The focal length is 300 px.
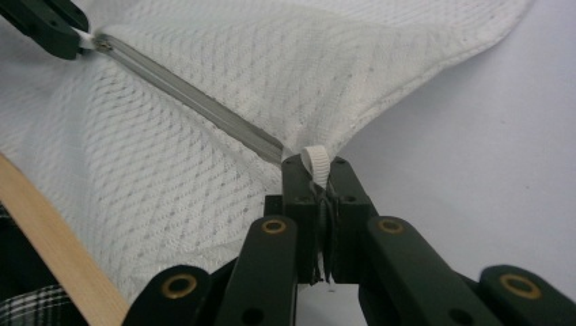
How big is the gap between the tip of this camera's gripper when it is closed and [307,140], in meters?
0.021

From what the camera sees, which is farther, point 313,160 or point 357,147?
point 357,147

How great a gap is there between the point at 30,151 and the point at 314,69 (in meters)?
0.199

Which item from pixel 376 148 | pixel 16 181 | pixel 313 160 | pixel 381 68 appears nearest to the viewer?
pixel 313 160

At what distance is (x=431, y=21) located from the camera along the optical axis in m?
0.184

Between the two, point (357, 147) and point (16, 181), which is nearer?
point (357, 147)

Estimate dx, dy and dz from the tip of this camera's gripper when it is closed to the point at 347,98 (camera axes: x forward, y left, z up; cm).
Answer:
(1.2, -1.6, 3.4)

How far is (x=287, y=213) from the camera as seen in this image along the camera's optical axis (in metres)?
0.077

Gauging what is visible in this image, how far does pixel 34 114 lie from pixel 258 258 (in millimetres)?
238

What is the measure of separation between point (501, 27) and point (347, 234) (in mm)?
180

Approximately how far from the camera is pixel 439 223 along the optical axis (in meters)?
0.139

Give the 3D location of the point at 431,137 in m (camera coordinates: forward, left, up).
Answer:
(0.158, -0.077, 0.013)

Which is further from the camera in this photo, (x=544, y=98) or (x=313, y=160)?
(x=544, y=98)

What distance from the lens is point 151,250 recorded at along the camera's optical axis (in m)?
0.138

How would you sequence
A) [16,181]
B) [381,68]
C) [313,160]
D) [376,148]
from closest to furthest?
[313,160] < [381,68] < [376,148] < [16,181]

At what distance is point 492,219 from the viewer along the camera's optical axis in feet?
0.442

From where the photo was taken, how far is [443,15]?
18.5 centimetres

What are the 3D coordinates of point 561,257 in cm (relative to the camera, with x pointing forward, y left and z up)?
(12.3, -11.5, -4.0)

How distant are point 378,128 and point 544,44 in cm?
10.9

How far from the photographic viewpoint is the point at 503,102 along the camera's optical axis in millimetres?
158

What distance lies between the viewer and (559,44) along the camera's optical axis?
168mm

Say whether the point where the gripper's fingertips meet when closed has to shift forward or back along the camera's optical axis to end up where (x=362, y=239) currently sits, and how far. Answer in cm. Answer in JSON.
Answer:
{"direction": "back", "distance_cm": 4.1}

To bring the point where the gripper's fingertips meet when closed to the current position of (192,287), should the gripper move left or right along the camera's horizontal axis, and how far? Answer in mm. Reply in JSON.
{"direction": "left", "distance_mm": 27}

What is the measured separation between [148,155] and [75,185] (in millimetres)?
52

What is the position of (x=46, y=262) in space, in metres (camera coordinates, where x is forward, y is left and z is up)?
(0.176, 0.145, -0.060)

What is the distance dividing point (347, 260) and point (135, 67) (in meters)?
0.178

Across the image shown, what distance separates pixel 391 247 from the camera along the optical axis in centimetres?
6.2
